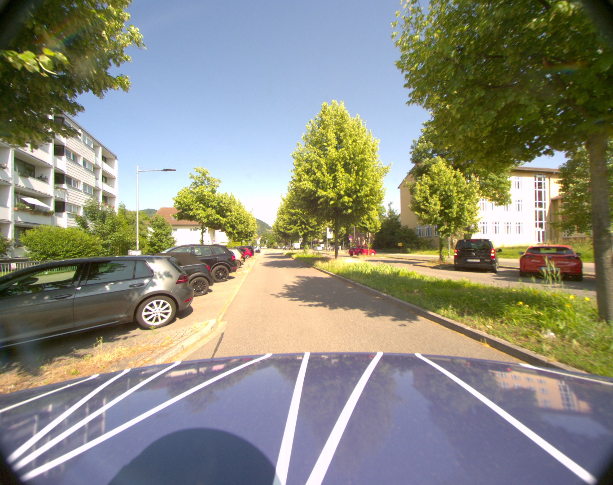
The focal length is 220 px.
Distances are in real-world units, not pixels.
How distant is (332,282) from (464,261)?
7.48 meters

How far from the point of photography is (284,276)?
11397mm

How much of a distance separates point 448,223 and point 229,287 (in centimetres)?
1565

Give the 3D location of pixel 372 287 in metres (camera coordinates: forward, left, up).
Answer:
(6.95, -2.08, -1.39)

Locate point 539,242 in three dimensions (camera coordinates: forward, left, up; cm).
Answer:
(3447, -3713, 40)

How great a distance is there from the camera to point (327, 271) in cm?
1149

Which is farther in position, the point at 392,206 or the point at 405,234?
the point at 392,206

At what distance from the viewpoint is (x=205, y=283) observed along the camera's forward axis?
713 cm

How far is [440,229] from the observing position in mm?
15025

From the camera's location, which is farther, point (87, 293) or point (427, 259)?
point (427, 259)

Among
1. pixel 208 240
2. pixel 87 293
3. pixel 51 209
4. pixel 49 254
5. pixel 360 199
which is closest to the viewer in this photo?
pixel 87 293

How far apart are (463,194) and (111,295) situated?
17.7 m

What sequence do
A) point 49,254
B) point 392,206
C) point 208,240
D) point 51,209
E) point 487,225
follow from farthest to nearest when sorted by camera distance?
1. point 208,240
2. point 392,206
3. point 487,225
4. point 51,209
5. point 49,254

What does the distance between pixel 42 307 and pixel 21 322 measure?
0.83 ft

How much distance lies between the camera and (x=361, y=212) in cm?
1246

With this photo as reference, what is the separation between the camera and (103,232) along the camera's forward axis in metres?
17.3

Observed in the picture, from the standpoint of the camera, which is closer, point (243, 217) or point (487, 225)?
point (243, 217)

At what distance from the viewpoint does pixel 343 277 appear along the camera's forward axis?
929cm

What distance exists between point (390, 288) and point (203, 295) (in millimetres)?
5904

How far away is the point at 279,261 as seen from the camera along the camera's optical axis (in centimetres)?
2147

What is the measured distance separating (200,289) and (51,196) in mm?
23080

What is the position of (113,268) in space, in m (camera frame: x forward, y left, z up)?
(3.97, 3.58, -0.43)

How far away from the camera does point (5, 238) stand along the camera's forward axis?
44.4 ft
